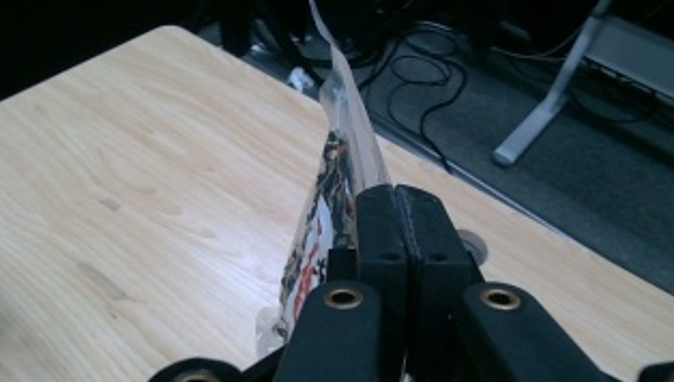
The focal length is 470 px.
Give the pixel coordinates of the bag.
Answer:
[333,166]

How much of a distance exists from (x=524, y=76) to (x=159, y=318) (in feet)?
5.527

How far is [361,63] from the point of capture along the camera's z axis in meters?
1.716

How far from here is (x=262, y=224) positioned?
18.91 inches

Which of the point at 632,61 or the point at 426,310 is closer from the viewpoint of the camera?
the point at 426,310

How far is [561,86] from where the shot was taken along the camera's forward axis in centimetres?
151.6

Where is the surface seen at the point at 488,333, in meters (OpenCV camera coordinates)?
(0.021, 0.020, 0.064)

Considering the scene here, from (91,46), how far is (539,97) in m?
1.430

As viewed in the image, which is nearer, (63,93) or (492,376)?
(492,376)

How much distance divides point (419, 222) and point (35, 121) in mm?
594

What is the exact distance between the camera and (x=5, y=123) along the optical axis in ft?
1.803

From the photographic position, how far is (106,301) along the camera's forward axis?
16.37 inches

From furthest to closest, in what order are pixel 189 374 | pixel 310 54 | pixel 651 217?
pixel 310 54 → pixel 651 217 → pixel 189 374

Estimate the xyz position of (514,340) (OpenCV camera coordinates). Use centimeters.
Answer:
(2.4, 2.0, 6.2)

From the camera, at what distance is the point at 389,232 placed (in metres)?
0.091

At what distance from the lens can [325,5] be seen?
157.5 centimetres

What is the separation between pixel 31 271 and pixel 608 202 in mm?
1437

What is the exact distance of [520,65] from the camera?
1794 millimetres
